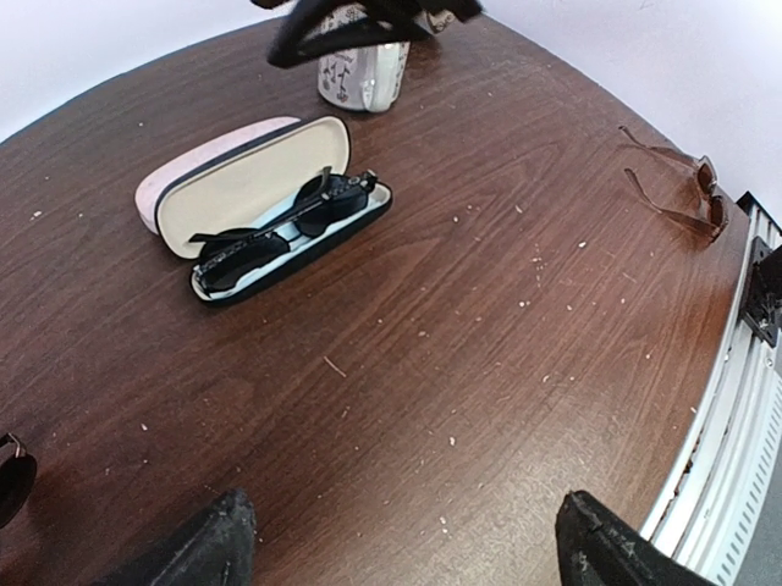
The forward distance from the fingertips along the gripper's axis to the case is 20.6cm.
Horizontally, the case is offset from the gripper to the left.
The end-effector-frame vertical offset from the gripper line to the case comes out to 6.0cm up.
